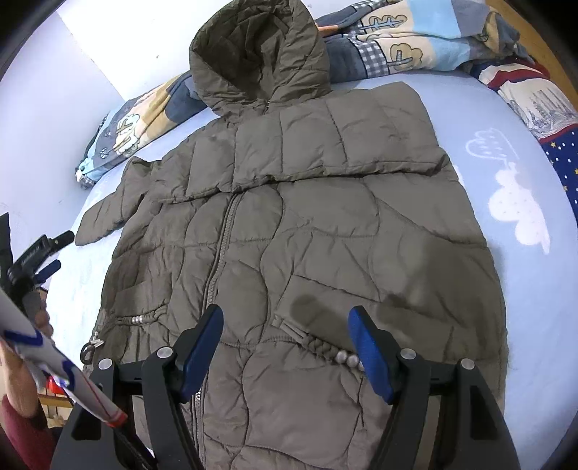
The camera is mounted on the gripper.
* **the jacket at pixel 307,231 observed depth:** 20.2 centimeters
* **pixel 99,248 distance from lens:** 39.1 centimeters
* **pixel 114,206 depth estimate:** 40.1 centimeters
